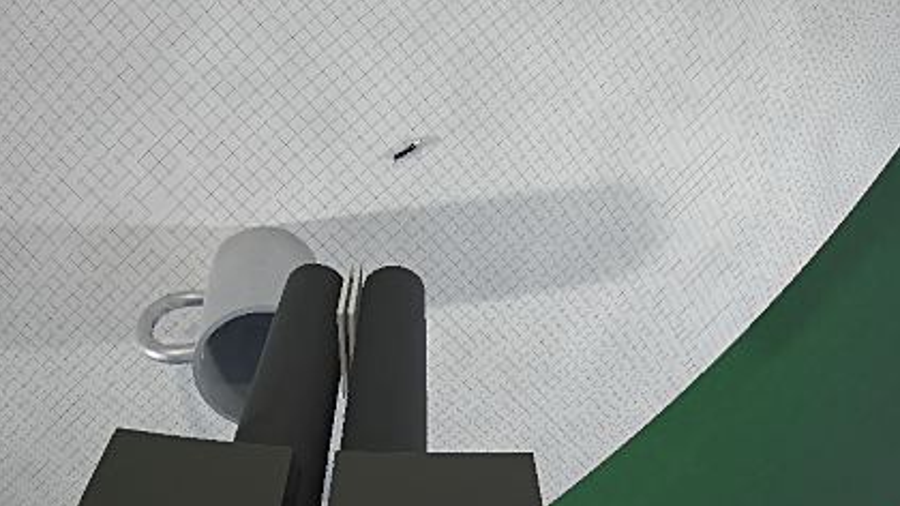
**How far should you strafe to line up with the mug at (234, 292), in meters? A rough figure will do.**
0.07 meters left

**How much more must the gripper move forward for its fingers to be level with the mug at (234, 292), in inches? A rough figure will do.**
About 6 inches

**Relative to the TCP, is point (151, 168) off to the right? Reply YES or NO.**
NO

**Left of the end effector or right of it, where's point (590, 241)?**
Right

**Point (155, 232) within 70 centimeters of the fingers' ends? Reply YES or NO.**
YES

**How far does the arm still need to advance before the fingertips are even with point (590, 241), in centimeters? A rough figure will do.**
About 28 centimeters

